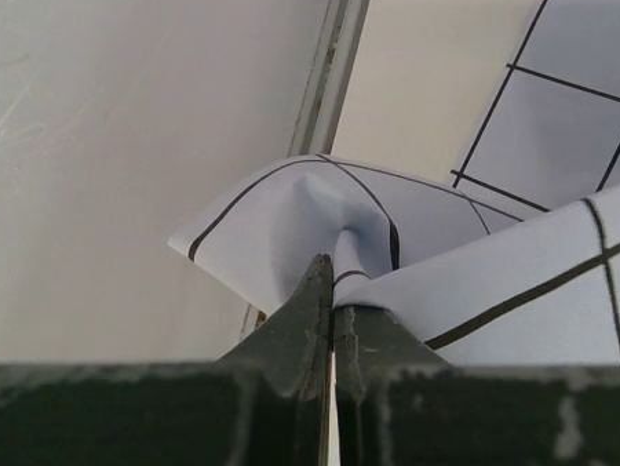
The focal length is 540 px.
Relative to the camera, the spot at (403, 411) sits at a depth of 3.3 centimeters.
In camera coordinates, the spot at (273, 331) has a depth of 9.4 centimeters.
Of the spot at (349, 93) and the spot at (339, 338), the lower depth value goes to the spot at (339, 338).
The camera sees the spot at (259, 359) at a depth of 8.2 centimeters.
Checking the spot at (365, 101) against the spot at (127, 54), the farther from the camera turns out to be the spot at (365, 101).
